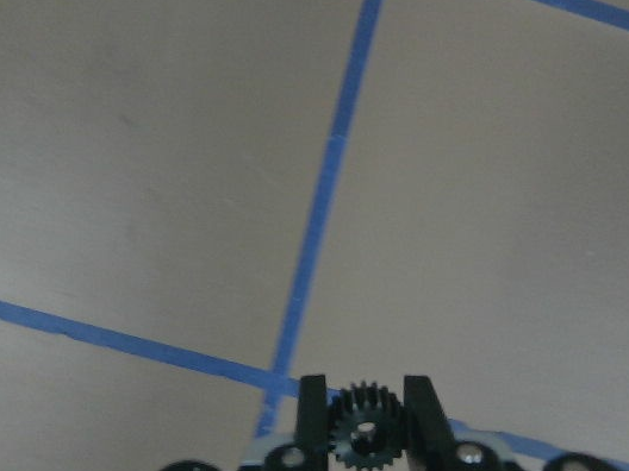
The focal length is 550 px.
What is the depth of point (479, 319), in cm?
30.5
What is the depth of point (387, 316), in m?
0.303
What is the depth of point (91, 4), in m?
0.284
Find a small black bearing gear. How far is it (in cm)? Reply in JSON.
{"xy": [365, 414], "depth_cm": 13.8}
